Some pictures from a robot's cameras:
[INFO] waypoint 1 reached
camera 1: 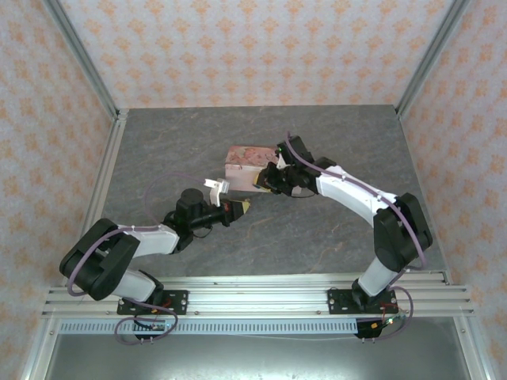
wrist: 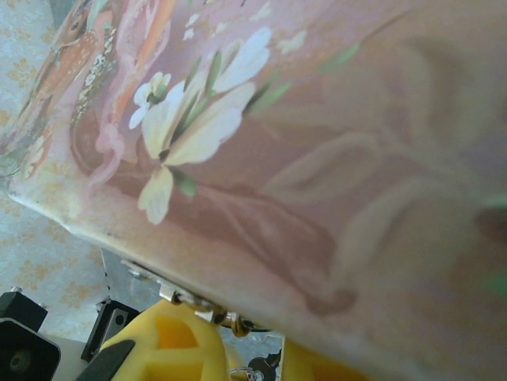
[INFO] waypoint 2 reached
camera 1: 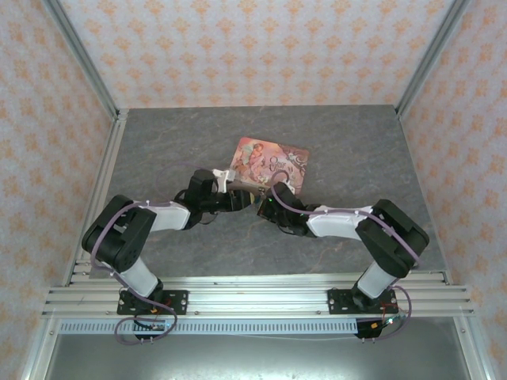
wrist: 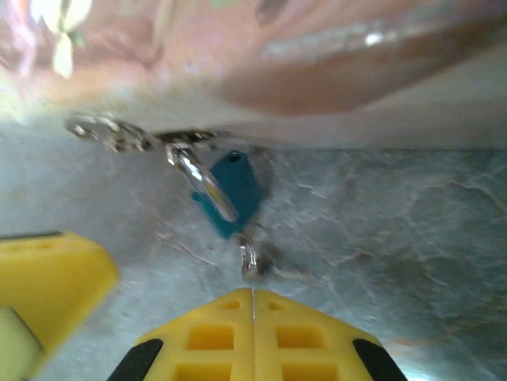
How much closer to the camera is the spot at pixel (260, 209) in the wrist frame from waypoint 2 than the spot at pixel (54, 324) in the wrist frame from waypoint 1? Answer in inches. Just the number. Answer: 18.7
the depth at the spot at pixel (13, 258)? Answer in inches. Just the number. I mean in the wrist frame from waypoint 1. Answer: 21.9
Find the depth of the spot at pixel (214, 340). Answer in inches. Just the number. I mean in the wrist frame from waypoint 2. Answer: 2.8
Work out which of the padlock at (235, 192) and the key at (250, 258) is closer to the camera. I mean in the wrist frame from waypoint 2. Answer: padlock
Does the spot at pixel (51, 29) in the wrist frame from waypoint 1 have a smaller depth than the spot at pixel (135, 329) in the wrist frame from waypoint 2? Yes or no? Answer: No.
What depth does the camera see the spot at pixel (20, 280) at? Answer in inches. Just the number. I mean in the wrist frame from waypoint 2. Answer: 2.9
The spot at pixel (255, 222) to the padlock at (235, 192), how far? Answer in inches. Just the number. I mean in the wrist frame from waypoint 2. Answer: 1.1
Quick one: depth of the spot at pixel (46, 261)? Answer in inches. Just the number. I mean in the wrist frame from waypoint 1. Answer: 23.3
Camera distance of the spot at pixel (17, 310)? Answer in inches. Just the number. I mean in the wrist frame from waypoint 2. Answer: 2.8
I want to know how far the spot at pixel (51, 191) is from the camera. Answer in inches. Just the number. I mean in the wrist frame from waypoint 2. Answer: 10.8
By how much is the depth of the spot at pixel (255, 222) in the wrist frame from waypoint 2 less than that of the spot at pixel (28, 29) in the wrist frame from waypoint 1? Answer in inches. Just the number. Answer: 16.2
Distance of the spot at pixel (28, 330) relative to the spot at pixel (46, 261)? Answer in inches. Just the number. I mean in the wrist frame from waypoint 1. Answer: 21.7
